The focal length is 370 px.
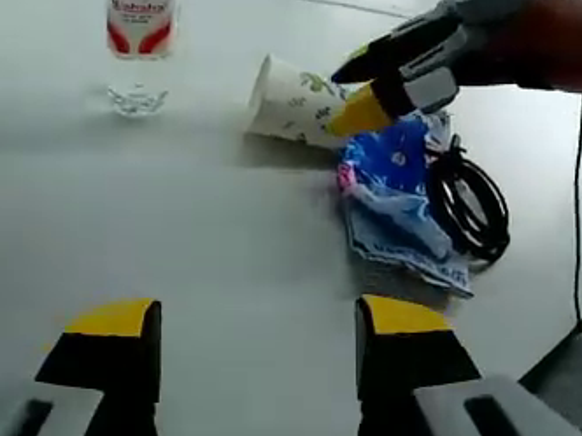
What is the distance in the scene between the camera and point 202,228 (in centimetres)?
24.0

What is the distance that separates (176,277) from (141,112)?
14.1 centimetres

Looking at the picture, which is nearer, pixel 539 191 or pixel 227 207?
pixel 227 207

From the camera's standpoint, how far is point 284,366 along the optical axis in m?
0.207

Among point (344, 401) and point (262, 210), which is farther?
point (262, 210)

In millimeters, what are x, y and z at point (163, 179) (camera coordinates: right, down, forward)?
(-90, -25, 250)

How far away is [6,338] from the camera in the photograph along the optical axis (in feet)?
0.516

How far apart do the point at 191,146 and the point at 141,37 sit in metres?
0.094

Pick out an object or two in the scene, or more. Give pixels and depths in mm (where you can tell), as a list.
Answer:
- coiled black cable [470,205]
- white table [4,249]: 182 mm
- paper cup [293,102]: 255 mm
- clear water bottle [142,0]
- blue plastic packet [388,182]

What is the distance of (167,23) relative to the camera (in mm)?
208

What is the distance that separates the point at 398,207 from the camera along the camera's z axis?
0.251m

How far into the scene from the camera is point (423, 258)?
25.4cm

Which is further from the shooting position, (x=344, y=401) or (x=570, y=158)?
(x=570, y=158)

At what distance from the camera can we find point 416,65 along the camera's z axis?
0.216 metres

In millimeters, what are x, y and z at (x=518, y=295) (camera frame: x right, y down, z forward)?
(206, 80, 289)

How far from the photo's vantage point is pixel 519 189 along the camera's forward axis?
1.241 feet

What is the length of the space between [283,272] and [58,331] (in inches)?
5.66

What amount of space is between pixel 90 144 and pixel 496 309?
351 mm
